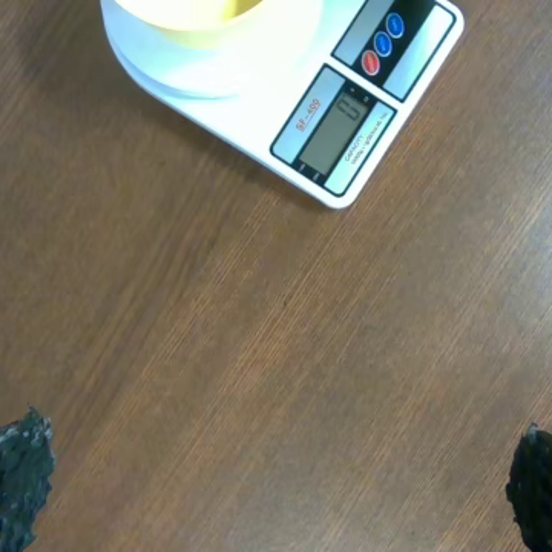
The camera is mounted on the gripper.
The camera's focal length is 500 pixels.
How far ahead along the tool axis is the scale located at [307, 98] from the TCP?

26.1 centimeters

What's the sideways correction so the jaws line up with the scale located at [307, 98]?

1.2 centimeters to the right

